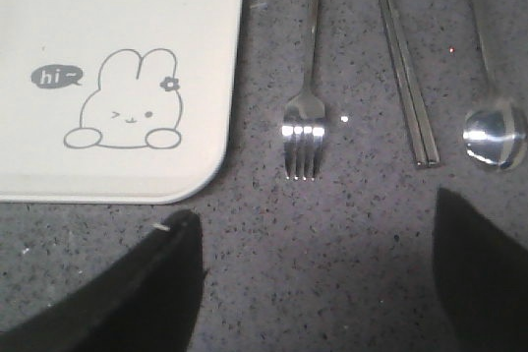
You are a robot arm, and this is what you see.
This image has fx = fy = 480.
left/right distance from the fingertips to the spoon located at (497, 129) 4.2 in right.
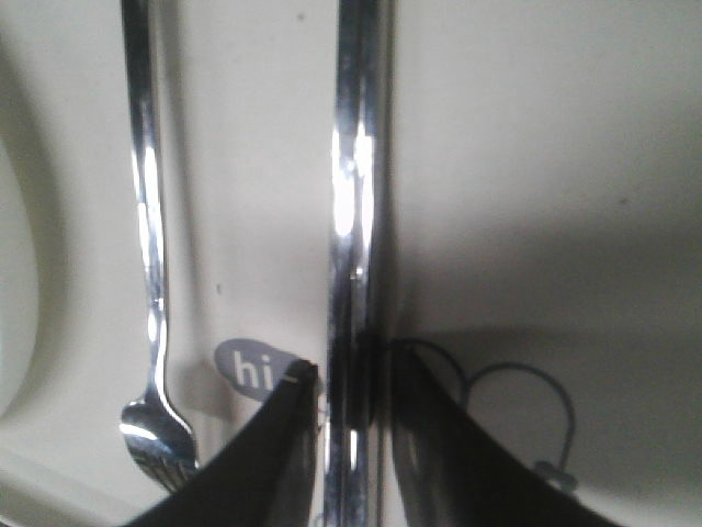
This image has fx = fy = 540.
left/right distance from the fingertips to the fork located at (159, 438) 2.0 in left.
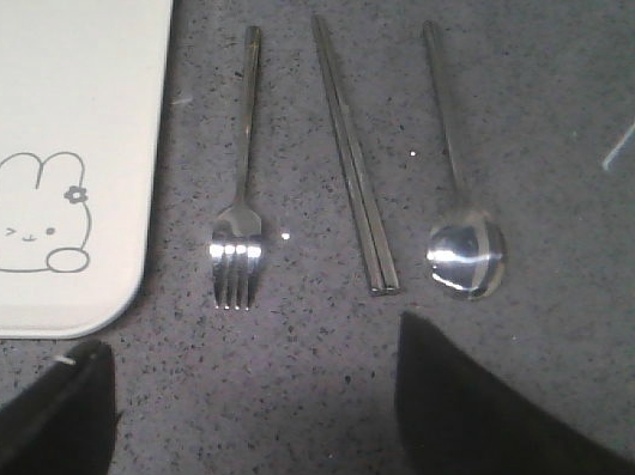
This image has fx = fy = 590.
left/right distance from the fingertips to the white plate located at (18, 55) 5.6 in left.
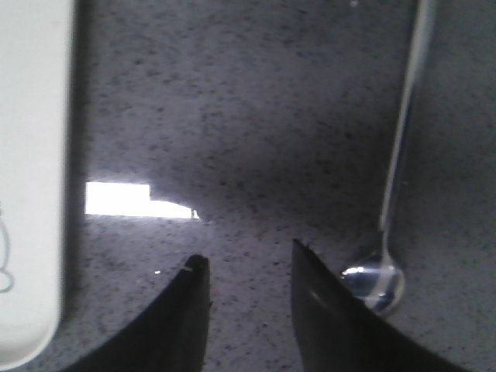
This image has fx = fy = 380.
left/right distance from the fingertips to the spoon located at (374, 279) 2.6 in right.
